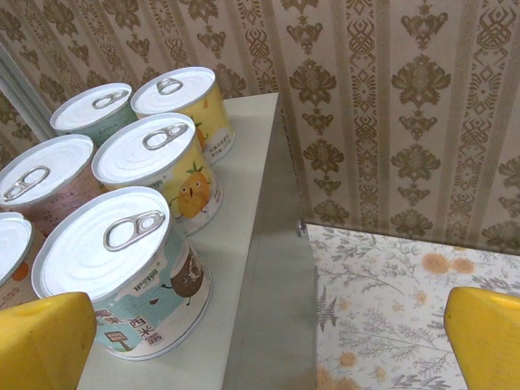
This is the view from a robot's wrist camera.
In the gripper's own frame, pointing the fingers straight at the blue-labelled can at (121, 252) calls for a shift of 7.2 cm to the left and 3.8 cm down.
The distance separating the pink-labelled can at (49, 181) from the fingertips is 21.1 cm.
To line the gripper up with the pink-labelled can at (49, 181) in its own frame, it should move 14.8 cm to the left and 3.5 cm down.
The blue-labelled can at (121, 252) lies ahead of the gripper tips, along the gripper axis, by 7.3 cm.
